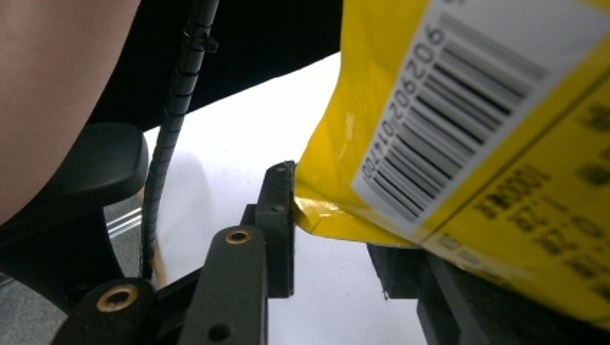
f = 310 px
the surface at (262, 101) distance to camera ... 36.4 cm
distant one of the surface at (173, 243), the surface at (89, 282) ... The surface at (89, 282)
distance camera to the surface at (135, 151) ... 24.3 cm
